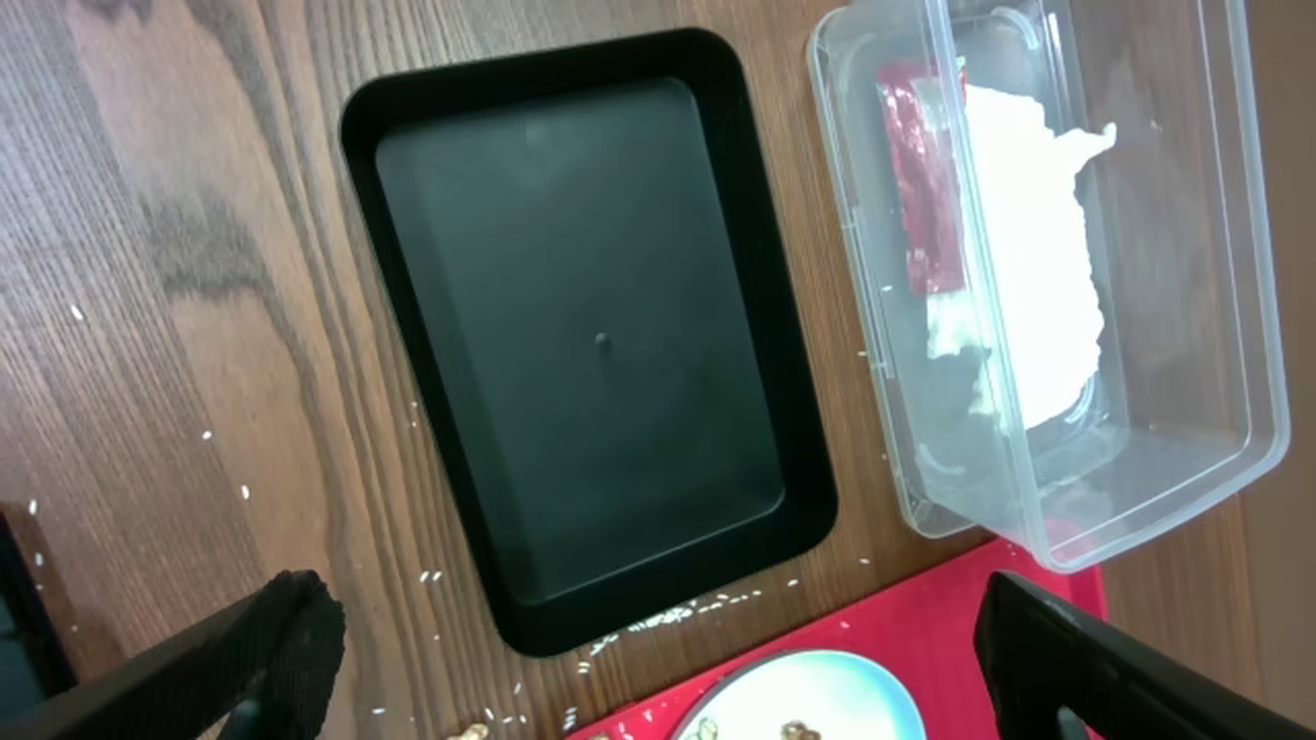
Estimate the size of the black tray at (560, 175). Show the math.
Real size ≈ 28.4 cm
Edge pixels: (525, 55), (692, 597)
Apparent size = √((692 − 525)² + (597 − 55)²) = 567 px
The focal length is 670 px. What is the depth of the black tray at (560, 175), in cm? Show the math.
Distance from the camera = focal length × real size ÷ apparent size = 670 × 28.4 ÷ 567 = 33.6 cm
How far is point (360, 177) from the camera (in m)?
0.30
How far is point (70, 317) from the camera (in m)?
0.28
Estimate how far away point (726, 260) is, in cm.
36.9
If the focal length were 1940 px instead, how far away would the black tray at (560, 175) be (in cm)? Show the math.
Distance from the camera = focal length × real size ÷ apparent size = 1940 × 28.4 ÷ 567 = 97.2 cm
